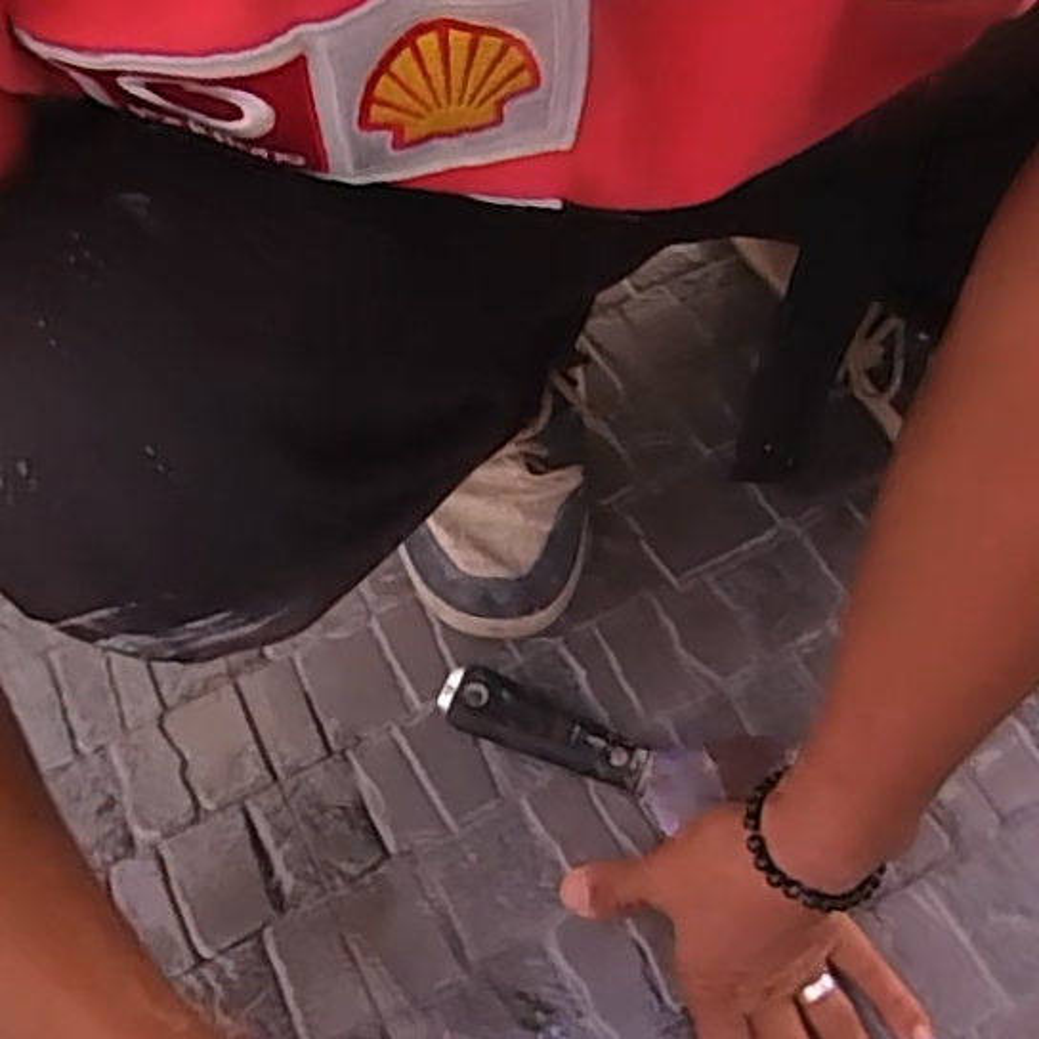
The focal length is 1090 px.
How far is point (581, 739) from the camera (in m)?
0.510
